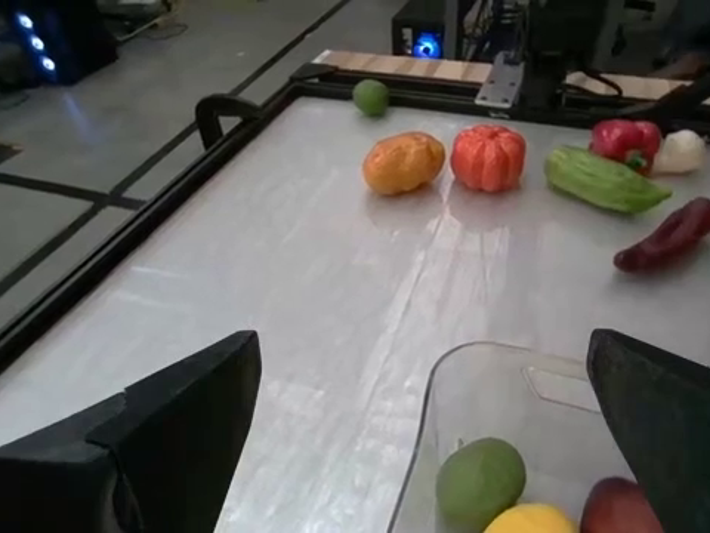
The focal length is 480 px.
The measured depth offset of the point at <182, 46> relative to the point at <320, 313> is 3163 mm.
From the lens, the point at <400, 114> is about 681 mm away.
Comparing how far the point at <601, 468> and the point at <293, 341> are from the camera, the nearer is the point at <601, 468>.
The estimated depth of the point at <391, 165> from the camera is 509 mm.
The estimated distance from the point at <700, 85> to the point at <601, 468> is 490 mm.
